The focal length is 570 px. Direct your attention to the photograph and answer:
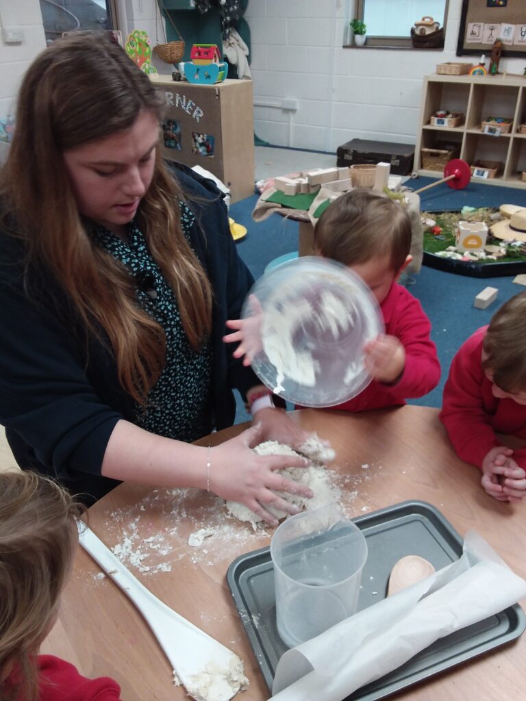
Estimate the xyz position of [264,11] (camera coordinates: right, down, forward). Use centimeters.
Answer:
(1, -284, 480)

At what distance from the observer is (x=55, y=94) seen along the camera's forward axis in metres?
0.75

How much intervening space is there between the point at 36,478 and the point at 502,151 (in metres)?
4.55

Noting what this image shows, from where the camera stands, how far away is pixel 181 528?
0.83 meters

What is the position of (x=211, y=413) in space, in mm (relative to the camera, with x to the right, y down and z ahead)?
(-110, 135, 1222)

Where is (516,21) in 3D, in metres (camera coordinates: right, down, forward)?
(1.71, -2.22, 3.86)

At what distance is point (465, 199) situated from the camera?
3.88 meters

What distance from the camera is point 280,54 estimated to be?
4.92 metres

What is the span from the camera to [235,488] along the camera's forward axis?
83cm

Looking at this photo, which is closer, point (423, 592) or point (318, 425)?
point (423, 592)

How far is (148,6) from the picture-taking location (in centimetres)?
447

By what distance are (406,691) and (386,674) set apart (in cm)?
3

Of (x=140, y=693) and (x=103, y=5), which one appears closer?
(x=140, y=693)

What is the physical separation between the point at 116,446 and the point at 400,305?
25.1 inches

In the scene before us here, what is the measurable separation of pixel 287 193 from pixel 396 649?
231cm

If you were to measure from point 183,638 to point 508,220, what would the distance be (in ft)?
10.5

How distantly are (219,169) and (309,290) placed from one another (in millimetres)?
3274

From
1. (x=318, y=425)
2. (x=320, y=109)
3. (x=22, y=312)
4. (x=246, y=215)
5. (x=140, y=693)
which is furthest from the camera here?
(x=320, y=109)

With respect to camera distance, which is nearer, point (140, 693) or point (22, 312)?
point (140, 693)

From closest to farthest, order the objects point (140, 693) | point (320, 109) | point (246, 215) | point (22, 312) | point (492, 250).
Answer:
point (140, 693) < point (22, 312) < point (492, 250) < point (246, 215) < point (320, 109)

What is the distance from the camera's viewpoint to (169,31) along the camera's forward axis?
15.6 ft

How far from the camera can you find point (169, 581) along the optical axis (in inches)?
29.8

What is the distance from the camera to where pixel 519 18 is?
12.6 ft
